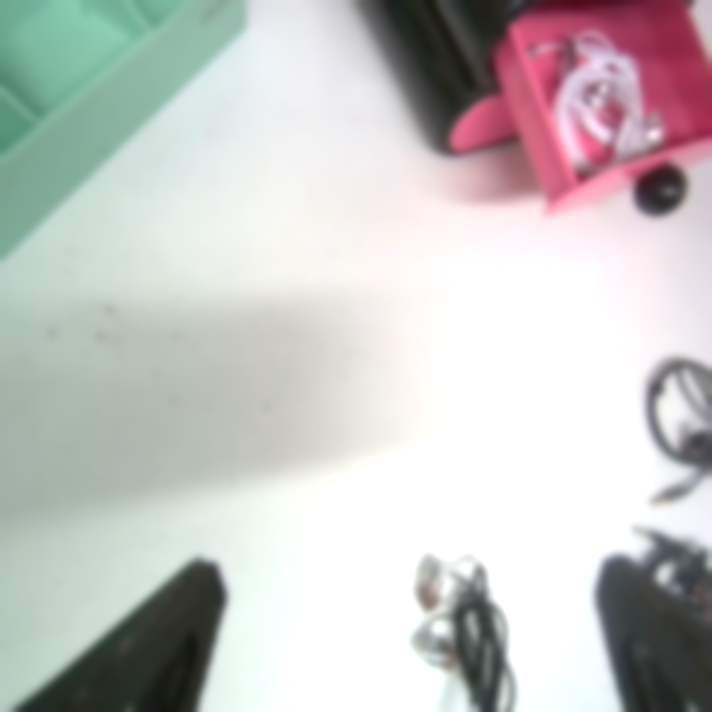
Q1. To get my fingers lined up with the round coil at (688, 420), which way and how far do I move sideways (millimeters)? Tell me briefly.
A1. 228 mm to the right or so.

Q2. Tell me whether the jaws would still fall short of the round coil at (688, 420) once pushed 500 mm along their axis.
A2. No.

